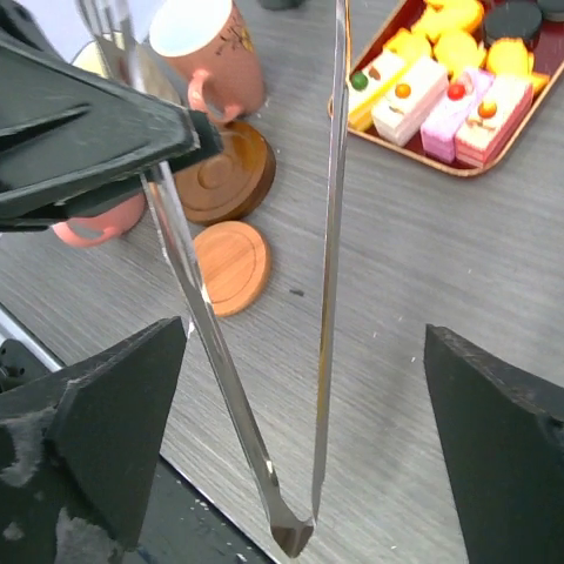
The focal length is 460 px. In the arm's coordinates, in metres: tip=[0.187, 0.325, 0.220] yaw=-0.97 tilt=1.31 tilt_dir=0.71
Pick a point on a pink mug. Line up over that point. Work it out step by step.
Pink mug: at (230, 64)
Going straight down, the gripper lands at: (413, 417)
Error right in the image: about -0.122 m
Error up in the image: about 0.299 m
Image right, in the arm's axes = (cos(yaw), sin(yaw)) = (cos(-0.97), sin(-0.97)) = (0.565, -0.825)
Image up, in the arm's axes = (-sin(yaw), cos(yaw)) = (0.825, 0.565)
Move = error right * image right + error up * image up = -0.122 * (0.565, -0.825) + 0.299 * (0.825, 0.565) = (0.178, 0.270) m
New position = tip + move = (0.187, 0.325) + (0.178, 0.270) = (0.365, 0.595) m
Distance to move = sqrt(0.178^2 + 0.270^2) = 0.323 m
Lined up already (within 0.02 m)? 0.323 >= 0.02, so no
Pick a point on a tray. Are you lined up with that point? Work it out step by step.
Tray: at (559, 41)
Going straight down, the gripper lands at: (413, 417)
Error right in the image: about 0.147 m
Error up in the image: about 0.294 m
Image right, in the arm's axes = (cos(yaw), sin(yaw)) = (cos(-0.97), sin(-0.97)) = (0.565, -0.825)
Image up, in the arm's axes = (-sin(yaw), cos(yaw)) = (0.825, 0.565)
Move = error right * image right + error up * image up = 0.147 * (0.565, -0.825) + 0.294 * (0.825, 0.565) = (0.326, 0.045) m
New position = tip + move = (0.187, 0.325) + (0.326, 0.045) = (0.513, 0.370) m
Distance to move = sqrt(0.326^2 + 0.045^2) = 0.329 m
Lined up (within 0.02 m)? 0.329 >= 0.02, so no
